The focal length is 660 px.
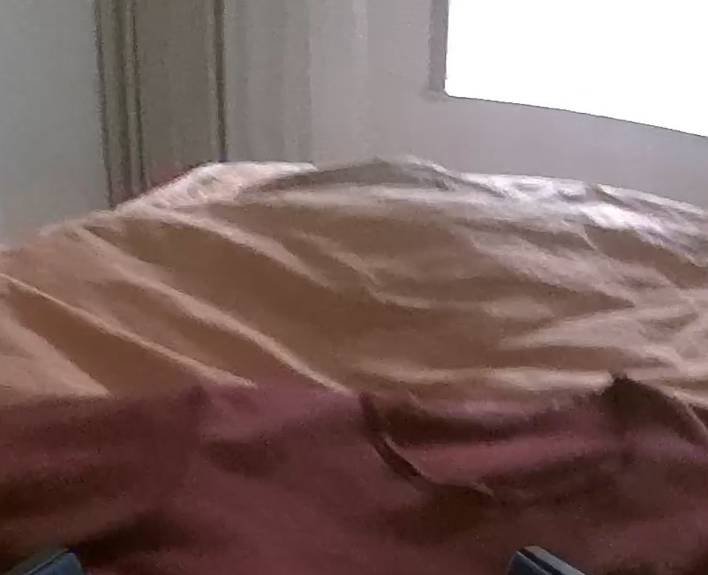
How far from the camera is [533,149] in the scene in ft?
8.317

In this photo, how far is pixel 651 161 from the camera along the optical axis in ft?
8.146

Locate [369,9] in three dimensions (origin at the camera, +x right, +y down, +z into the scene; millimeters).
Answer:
(78, -1122, 2486)

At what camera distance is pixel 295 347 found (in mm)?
439

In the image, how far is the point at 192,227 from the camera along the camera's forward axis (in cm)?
55.8

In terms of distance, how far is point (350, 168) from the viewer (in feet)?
2.287

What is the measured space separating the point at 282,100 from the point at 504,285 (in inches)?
87.22

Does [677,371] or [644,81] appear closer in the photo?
[677,371]

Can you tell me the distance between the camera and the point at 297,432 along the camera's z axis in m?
0.340

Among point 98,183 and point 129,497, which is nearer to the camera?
point 129,497

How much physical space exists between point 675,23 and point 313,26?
68.78 inches

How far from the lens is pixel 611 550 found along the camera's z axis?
26.8 cm

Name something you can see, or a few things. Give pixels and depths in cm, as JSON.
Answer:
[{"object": "tan bedsheet", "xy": [288, 298], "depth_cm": 49.3}, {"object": "dark maroon garment", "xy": [314, 536], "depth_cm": 27.8}]

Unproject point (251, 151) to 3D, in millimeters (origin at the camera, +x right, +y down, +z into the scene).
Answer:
(-408, -563, 2642)

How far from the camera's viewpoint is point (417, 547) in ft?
0.901

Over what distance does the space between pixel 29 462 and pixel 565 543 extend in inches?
9.90

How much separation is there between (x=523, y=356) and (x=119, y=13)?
2.587 meters

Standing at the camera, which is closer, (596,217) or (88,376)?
(88,376)
